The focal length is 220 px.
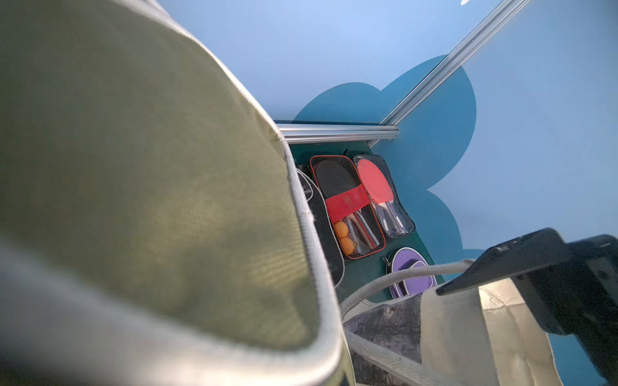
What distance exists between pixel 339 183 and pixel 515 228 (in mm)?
502

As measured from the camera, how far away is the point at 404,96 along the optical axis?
68.4cm

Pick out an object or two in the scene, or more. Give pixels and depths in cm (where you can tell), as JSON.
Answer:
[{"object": "dark flat pack", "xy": [347, 206], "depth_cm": 54.2}, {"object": "purple case", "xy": [409, 262]}]

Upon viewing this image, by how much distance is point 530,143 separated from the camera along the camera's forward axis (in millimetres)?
537

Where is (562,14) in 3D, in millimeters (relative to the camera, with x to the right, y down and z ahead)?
(545, -381, 461)

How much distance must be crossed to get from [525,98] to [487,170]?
0.581 feet

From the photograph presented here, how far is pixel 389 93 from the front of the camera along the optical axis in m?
0.631

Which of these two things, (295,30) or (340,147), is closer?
(295,30)

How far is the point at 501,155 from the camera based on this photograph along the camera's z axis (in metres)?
0.581

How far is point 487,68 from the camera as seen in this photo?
22.24 inches

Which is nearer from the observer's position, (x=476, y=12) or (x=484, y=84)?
(x=476, y=12)

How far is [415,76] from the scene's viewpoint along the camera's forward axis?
2.024 feet

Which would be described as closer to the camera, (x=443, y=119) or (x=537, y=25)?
(x=537, y=25)

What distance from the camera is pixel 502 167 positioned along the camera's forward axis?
0.584m

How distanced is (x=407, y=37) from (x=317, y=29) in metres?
0.237

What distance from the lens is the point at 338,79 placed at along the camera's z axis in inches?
18.89

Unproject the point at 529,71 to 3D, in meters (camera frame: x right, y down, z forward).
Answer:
(0.533, -0.298, 0.513)

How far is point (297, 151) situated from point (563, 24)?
624 mm
